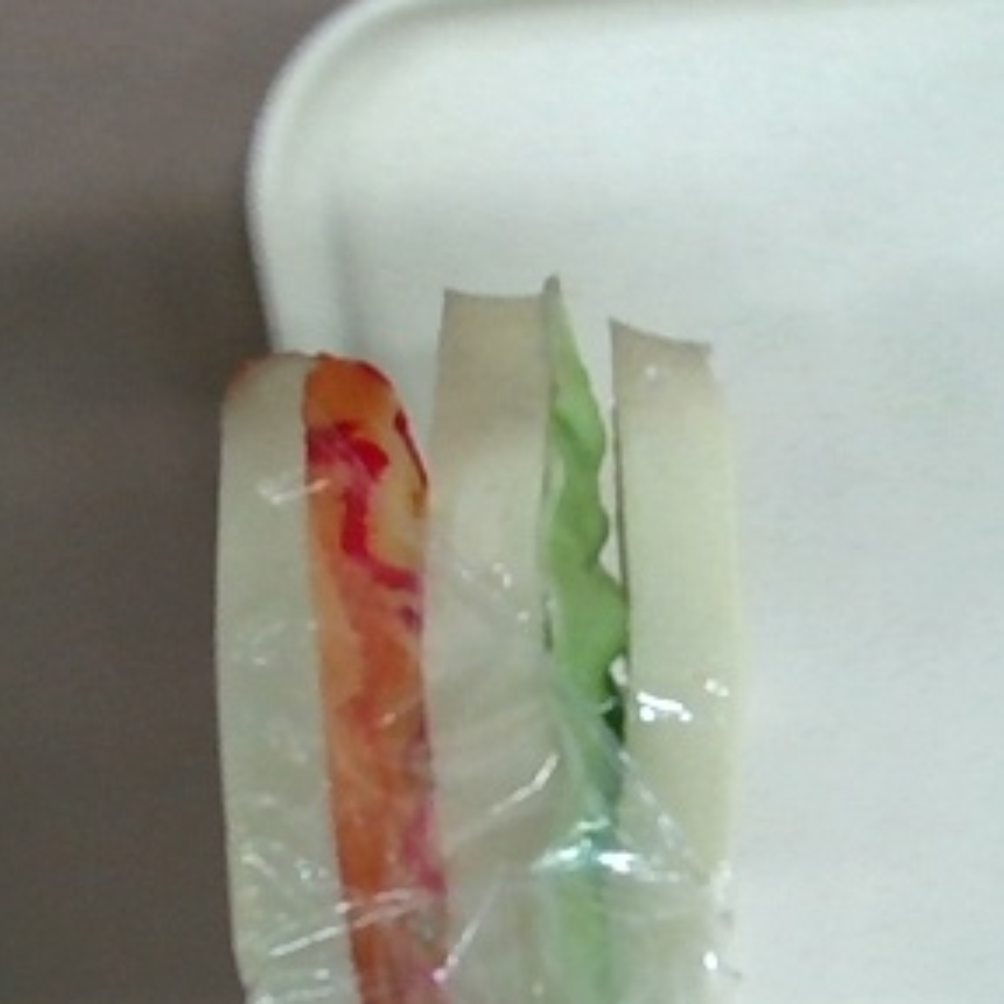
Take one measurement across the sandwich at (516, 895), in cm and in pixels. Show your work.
Physical size ≈ 4.2 cm
Opposite edges: (232, 895), (715, 895)
Apparent size = 715 - 232 = 483 px
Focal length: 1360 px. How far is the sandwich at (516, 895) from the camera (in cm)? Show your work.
Depth = focal length * physical size / apparent size = 1360 * 4.2 / 483 = 11.8 cm
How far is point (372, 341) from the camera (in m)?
0.224
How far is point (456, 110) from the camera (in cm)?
21.3
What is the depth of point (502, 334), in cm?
14.1
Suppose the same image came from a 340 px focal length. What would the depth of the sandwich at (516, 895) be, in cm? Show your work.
Depth = focal length * physical size / apparent size = 340 * 4.2 / 483 = 3.0 cm
